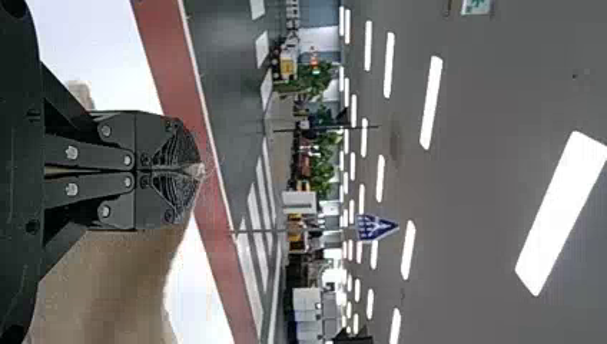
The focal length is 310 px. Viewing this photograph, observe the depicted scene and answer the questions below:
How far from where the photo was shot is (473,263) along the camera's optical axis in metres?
3.301

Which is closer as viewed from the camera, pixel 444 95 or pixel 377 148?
pixel 444 95

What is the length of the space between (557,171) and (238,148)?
368.4 cm

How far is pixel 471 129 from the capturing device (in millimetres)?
3193

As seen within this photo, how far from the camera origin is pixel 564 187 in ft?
6.555

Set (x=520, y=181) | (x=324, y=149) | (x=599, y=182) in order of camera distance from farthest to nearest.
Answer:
(x=324, y=149) > (x=520, y=181) > (x=599, y=182)

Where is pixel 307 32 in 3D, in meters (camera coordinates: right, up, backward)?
(0.151, 6.228, -13.919)

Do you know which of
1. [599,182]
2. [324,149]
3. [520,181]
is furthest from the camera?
[324,149]

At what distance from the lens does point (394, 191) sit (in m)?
6.474

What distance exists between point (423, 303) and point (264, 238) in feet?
9.874

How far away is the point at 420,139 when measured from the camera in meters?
4.799

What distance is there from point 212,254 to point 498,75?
3239mm

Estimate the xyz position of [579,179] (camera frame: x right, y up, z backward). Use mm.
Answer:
(1695, -57, -1890)

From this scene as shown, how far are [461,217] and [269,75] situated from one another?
6.078 metres

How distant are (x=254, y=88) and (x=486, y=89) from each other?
13.639 ft

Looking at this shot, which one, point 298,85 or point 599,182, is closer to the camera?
point 599,182

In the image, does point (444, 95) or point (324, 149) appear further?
point (324, 149)

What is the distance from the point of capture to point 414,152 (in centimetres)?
509.3

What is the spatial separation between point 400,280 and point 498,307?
12.053 ft

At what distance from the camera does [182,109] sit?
2721mm

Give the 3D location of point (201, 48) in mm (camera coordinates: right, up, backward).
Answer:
(-1065, 1274, -3208)

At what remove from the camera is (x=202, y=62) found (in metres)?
3.259

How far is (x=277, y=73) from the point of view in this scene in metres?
8.927
